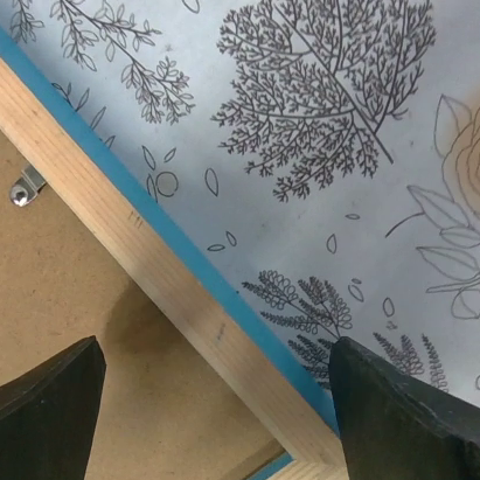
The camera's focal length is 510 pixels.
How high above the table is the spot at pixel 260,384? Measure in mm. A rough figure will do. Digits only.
18
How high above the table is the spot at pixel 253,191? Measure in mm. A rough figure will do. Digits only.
0
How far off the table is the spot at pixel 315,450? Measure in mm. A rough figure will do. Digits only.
15
